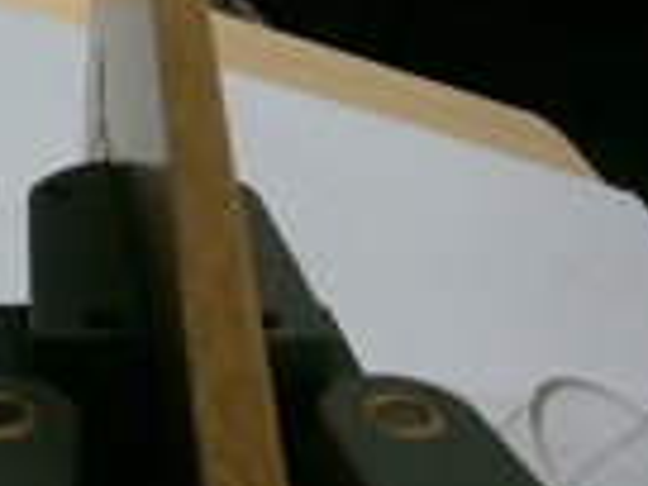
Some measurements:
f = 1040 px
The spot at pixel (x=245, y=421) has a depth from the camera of 63 mm.
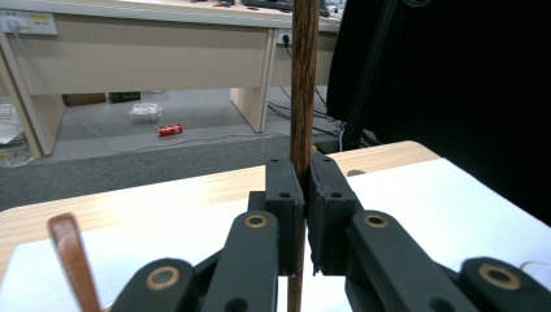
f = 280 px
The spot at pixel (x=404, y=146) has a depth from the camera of 664 mm.
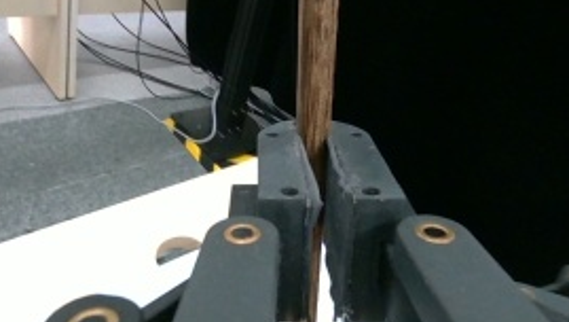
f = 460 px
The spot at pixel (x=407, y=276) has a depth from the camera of 70 mm.
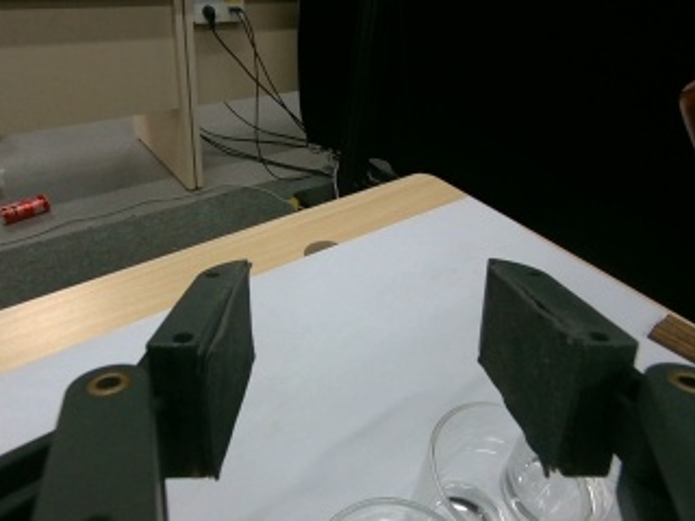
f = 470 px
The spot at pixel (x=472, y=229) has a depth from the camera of 541 mm.
